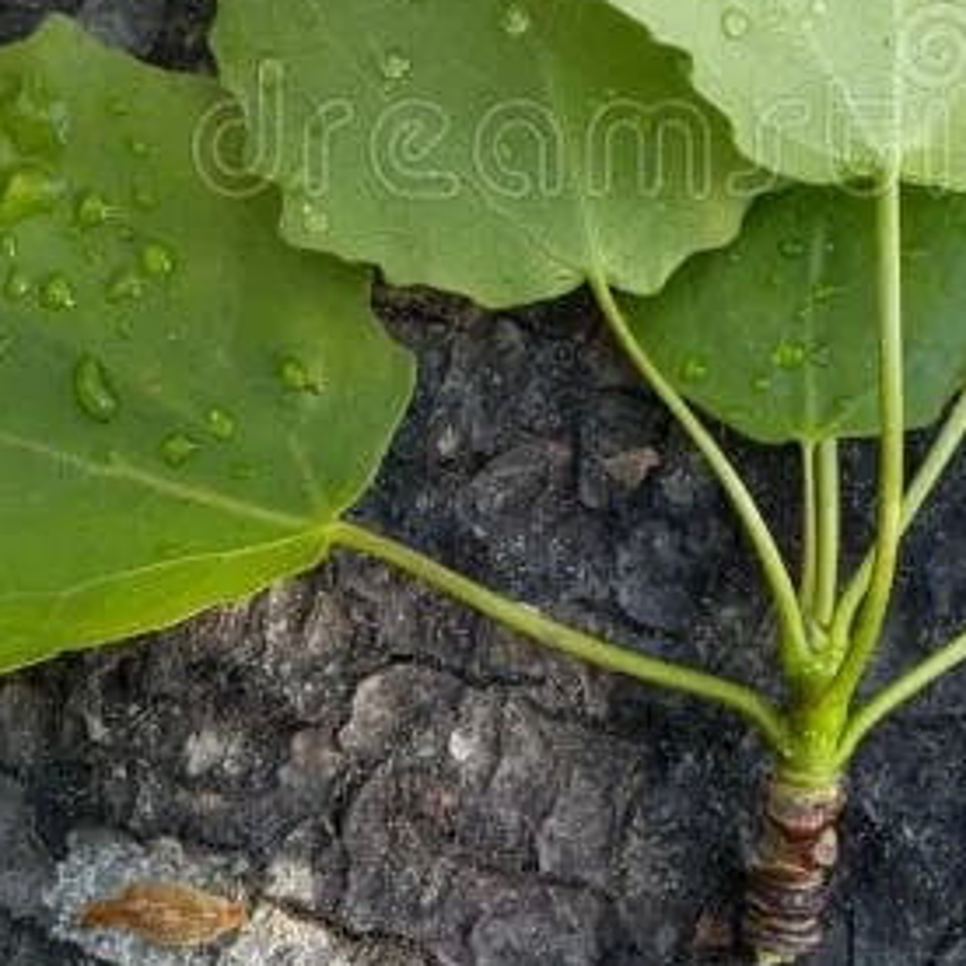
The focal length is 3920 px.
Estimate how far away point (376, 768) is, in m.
0.274
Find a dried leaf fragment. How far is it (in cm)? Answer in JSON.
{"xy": [166, 915], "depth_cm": 27.1}
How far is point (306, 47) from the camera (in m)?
0.268
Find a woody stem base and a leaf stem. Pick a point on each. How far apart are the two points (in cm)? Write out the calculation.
Woody stem base: pixel (792, 869), depth ≈ 26.7 cm
Leaf stem: pixel (887, 442), depth ≈ 26.4 cm
Difference in the image plane ≈ 3.0 cm
Depth difference = 26.7 - 26.4 = 0.3 cm
Total distance = sqrt(difference in the image plane^2 + depth difference^2) = sqrt(3.0^2 + 0.3^2) = 3.0 cm
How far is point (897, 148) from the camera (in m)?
0.266
